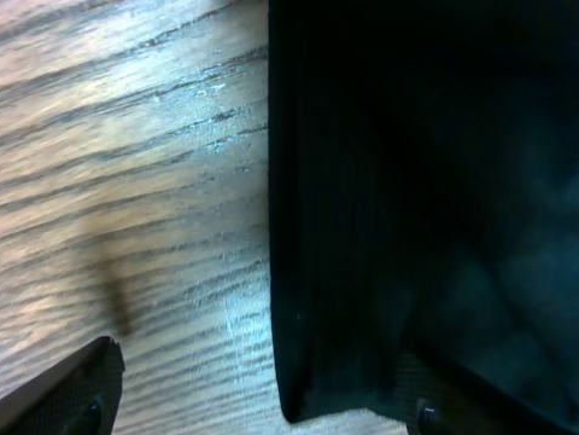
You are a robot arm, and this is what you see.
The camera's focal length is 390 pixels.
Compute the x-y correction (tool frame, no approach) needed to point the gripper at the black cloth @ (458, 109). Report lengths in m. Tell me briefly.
I'd say 0.040 meters to the right and 0.058 meters up.
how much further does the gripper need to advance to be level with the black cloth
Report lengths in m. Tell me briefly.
About 0.007 meters, forward only.
